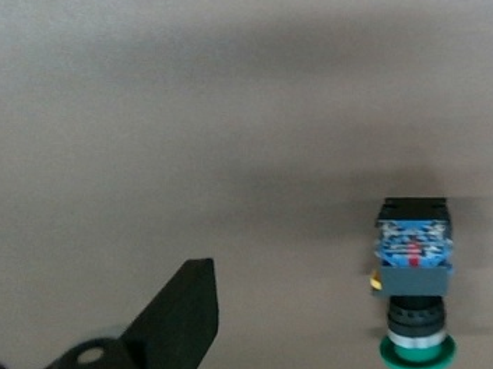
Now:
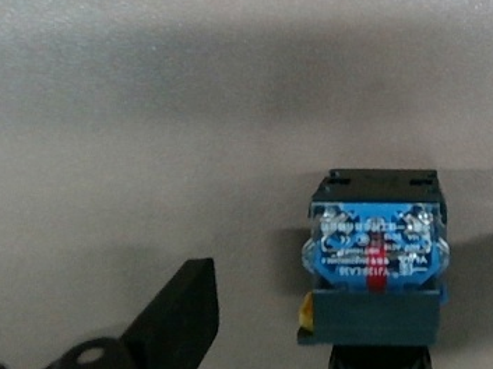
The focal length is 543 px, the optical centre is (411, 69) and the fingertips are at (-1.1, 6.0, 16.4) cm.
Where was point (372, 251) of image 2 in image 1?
[411, 245]
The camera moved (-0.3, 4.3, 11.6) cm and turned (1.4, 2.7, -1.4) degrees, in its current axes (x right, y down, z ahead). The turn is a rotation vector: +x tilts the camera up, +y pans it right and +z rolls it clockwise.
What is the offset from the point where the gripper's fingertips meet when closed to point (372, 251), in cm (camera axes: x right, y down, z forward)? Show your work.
In image 1: (411, 245)
Lens distortion: small
With the camera's turn undone = (411, 245) rotated by (-1.4, -2.7, 1.4) degrees = (381, 260)
Disparity in x = 381 - 372 = 9 px, too small to triangulate
Depth ≈ 12.5 cm
Right of the camera = (x - centre x) * depth / focal length = (372 - 411) * 12.5 / 543 = -0.9 cm
Down from the camera = (y - centre y) * depth / focal length = (251 - 69) * 12.5 / 543 = 4.2 cm
Offset = (right, down, depth) - fingertips = (-0.9, 4.2, 12.5) - (-1.1, 6.0, 16.4) = (0.2, -1.8, -3.9) cm
Is that point where the fingertips would close? no
